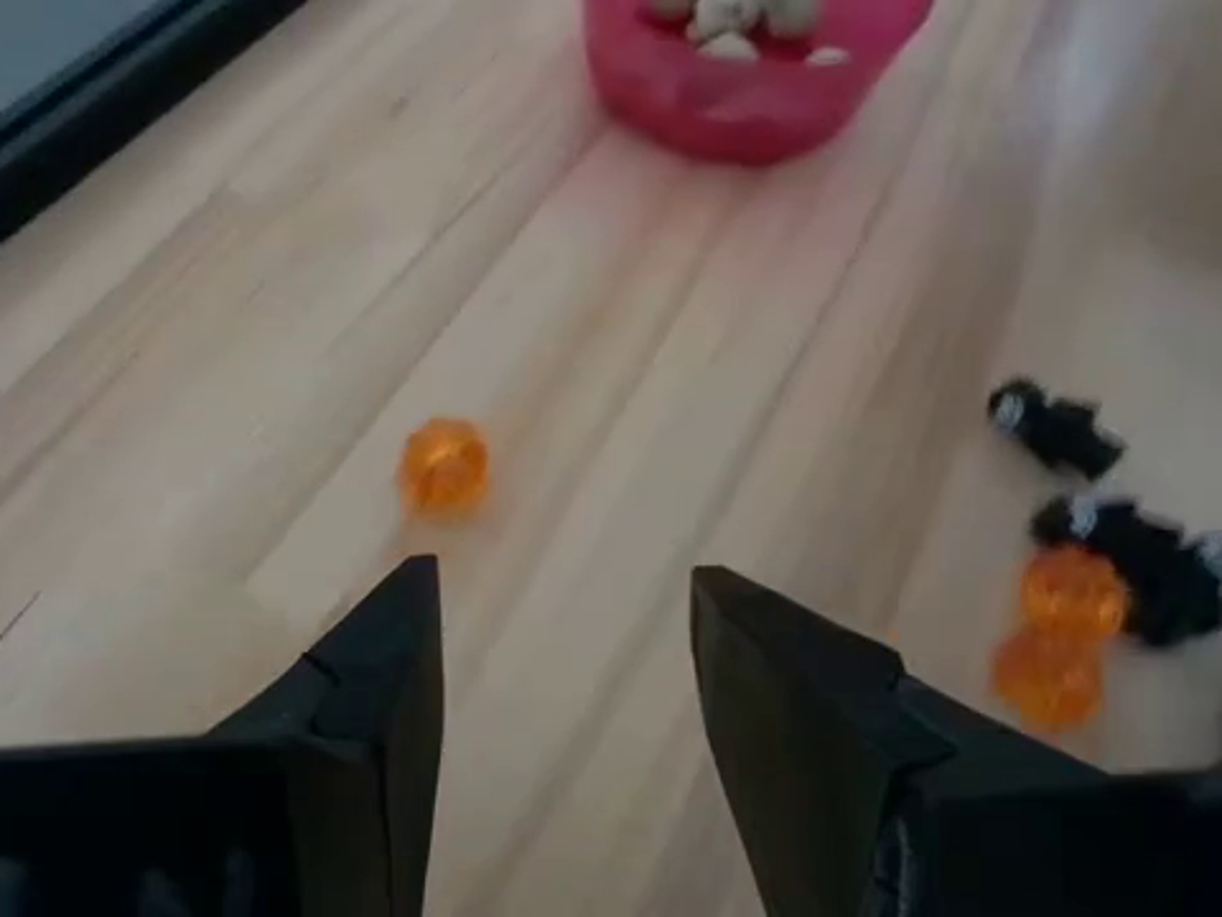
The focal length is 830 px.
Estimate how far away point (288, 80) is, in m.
0.287
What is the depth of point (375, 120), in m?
0.280
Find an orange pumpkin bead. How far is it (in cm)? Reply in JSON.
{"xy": [1073, 589], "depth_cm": 20.5}
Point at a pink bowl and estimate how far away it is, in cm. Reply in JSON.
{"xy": [739, 113], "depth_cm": 26.4}
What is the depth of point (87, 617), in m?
0.191
